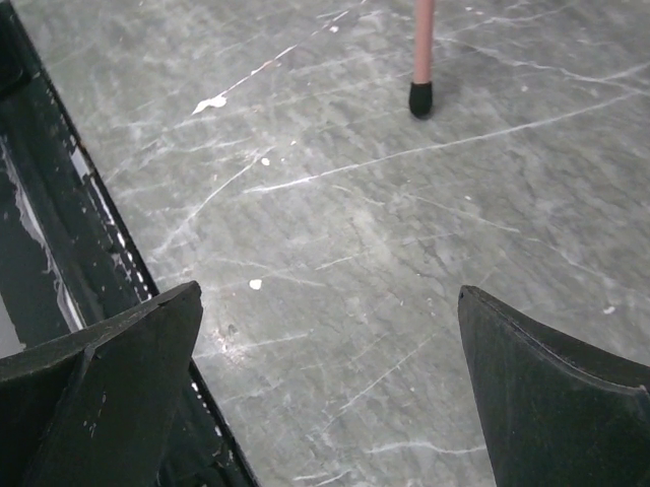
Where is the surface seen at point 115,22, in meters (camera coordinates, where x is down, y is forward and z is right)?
(-0.226, 0.454, -0.214)

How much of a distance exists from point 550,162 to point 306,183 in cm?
19.7

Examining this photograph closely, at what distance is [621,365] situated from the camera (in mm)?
79

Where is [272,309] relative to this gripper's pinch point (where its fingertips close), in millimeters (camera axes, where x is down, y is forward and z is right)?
(34, 200, -41)

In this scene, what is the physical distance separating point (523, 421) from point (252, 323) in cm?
27.6

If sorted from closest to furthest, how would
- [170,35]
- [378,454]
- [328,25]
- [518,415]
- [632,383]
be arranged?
[632,383], [518,415], [378,454], [328,25], [170,35]

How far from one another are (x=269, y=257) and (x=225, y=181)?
81 mm

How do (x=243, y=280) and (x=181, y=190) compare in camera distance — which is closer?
(x=243, y=280)

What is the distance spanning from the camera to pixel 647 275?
1.002ft

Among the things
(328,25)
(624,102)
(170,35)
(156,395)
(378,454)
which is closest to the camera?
(156,395)

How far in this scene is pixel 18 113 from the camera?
1.453 ft

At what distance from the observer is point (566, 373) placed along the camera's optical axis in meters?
0.07

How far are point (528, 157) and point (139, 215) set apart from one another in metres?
0.33

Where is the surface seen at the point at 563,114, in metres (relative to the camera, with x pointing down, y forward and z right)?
(-0.105, 0.346, 0.192)

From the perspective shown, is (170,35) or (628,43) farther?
(170,35)

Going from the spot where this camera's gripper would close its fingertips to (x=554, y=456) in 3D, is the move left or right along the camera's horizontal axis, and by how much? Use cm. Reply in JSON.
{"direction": "right", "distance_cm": 4.2}

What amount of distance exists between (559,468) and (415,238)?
0.27 m

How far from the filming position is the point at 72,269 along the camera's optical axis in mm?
388

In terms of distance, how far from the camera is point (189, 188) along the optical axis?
1.279 ft

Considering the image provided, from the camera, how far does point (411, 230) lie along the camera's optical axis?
0.34 meters

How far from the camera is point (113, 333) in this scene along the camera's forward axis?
10.0 centimetres

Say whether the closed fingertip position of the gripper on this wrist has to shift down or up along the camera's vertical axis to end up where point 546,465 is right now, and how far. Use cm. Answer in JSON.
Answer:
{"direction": "down", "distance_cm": 2.4}

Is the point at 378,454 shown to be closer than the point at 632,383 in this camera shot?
No

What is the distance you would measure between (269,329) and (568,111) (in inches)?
11.66

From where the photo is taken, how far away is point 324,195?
0.36 meters

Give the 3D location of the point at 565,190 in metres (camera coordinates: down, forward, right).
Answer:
(-0.041, 0.331, 0.185)

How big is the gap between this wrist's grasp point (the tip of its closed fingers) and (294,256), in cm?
20.9
